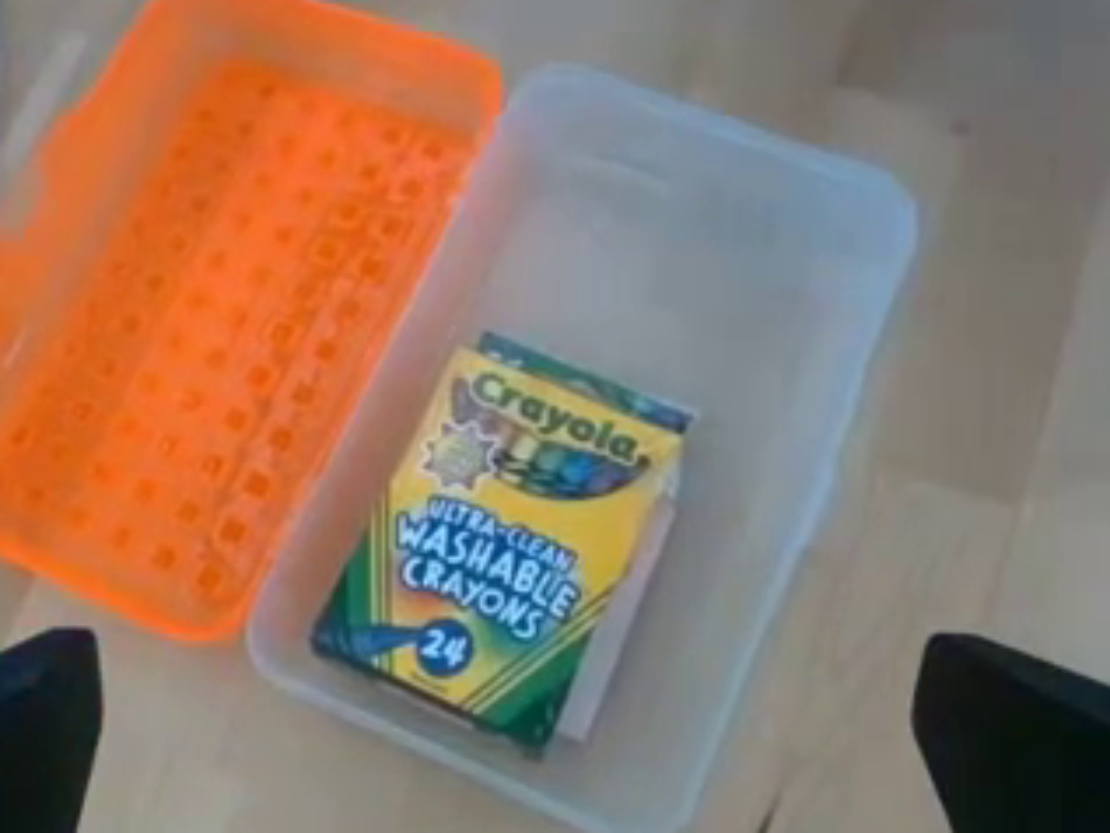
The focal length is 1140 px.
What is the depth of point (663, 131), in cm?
36.2
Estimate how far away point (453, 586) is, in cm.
31.4
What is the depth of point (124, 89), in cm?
39.9
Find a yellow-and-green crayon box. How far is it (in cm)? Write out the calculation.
Pixel: (477, 614)
Opposite edges: (438, 704), (589, 377)
Span in the image = √((589 − 438)² + (704 − 377)²) = 360 px
True span ≈ 10.5 cm
Distance = focal length × true span ÷ span in the image = 1140 × 10.5 ÷ 360 = 33.2 cm
